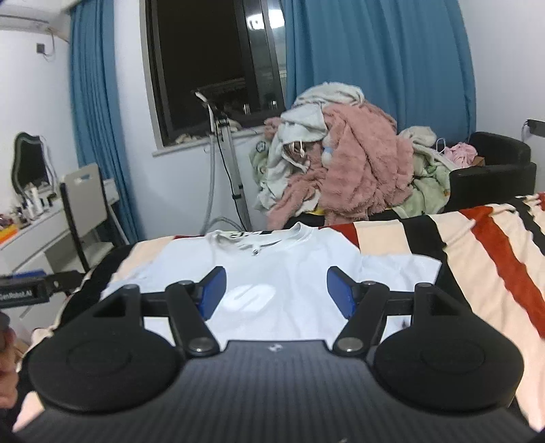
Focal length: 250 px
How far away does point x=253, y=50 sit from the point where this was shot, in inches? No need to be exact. about 60 inches
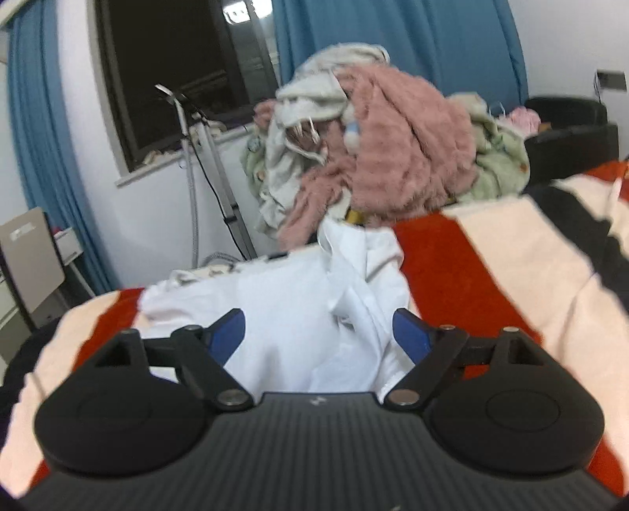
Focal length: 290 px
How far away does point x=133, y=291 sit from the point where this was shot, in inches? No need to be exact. about 15 inches
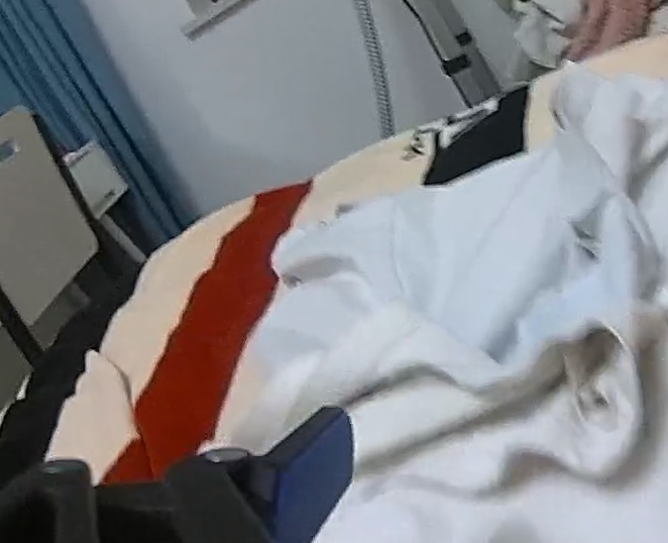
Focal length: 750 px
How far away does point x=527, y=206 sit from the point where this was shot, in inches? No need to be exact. about 14 inches
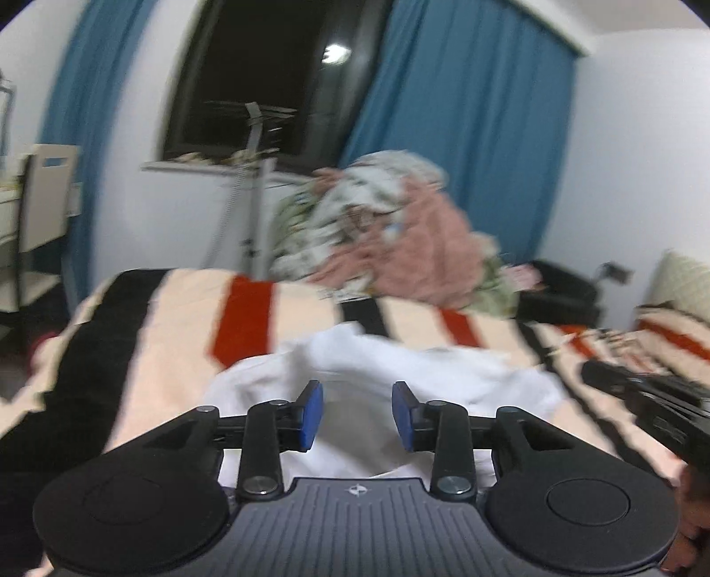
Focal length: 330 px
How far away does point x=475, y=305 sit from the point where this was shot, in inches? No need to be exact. about 54 inches
